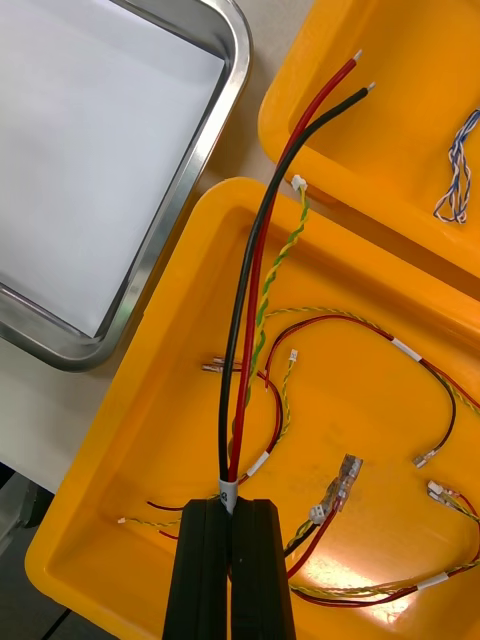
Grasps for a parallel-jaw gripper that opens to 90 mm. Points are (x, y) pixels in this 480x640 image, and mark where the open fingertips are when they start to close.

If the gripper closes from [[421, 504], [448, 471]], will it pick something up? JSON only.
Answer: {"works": true}

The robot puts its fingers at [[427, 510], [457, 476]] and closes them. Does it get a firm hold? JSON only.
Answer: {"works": true}

